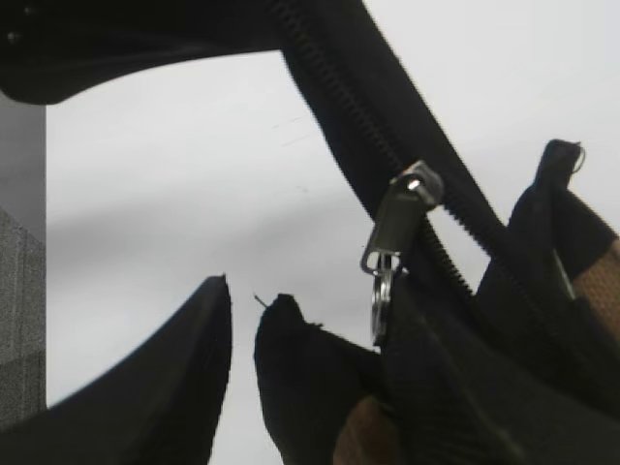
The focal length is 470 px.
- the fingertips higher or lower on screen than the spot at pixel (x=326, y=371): higher
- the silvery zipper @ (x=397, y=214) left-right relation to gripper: right
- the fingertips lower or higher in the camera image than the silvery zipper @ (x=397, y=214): lower
